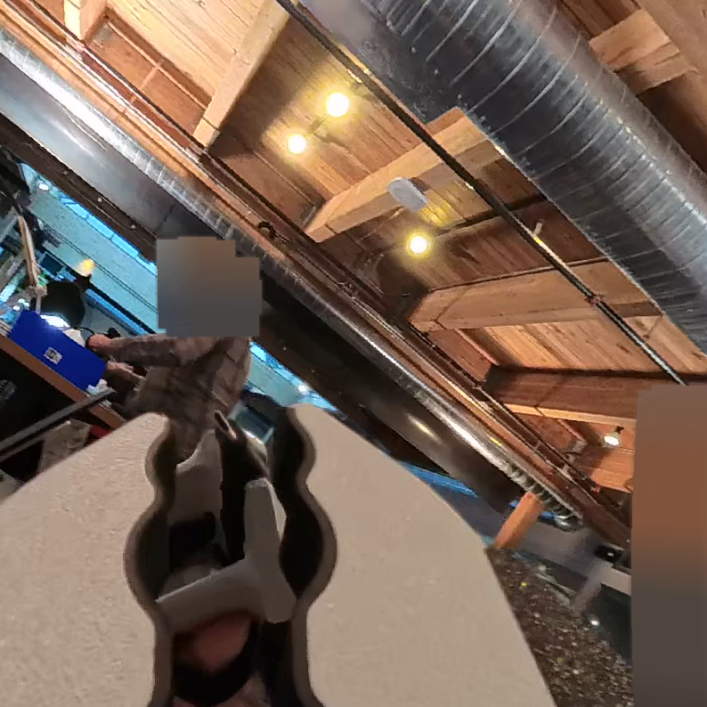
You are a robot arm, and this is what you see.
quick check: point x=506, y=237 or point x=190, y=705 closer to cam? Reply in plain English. Point x=190, y=705, by the look of it.
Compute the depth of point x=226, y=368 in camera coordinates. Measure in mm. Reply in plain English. Its depth is about 2910mm.
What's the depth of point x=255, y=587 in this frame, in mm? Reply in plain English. Close to 209mm.
